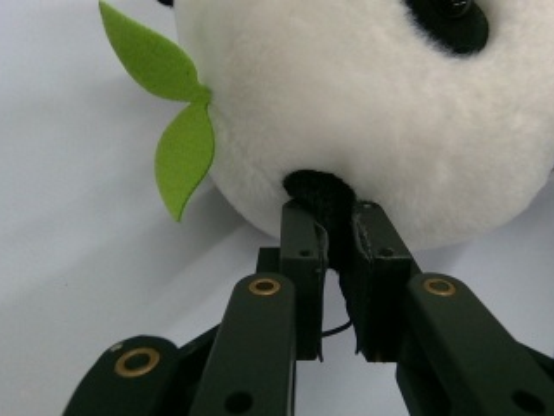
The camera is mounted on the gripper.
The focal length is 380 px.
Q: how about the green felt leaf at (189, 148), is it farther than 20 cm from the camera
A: No.
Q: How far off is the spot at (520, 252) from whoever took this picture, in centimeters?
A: 19.9 cm.
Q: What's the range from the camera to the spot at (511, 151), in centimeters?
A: 10.9 cm.
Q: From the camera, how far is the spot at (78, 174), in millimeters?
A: 139 mm.
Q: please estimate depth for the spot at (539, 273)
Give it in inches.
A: 7.7 in.
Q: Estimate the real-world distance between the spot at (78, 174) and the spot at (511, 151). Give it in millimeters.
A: 145 mm.
